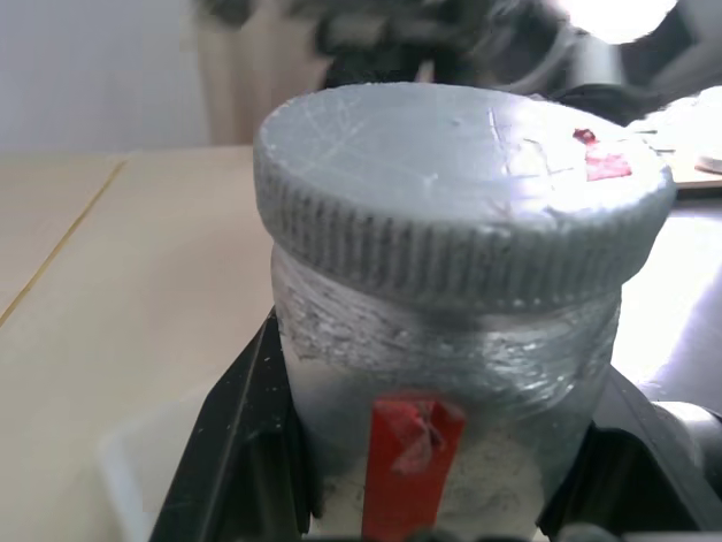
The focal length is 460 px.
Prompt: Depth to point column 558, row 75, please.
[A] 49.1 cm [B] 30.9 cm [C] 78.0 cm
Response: B

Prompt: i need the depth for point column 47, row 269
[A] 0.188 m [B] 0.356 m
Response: B

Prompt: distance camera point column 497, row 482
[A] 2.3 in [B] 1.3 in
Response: A

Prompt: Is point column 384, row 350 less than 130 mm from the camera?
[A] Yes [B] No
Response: A

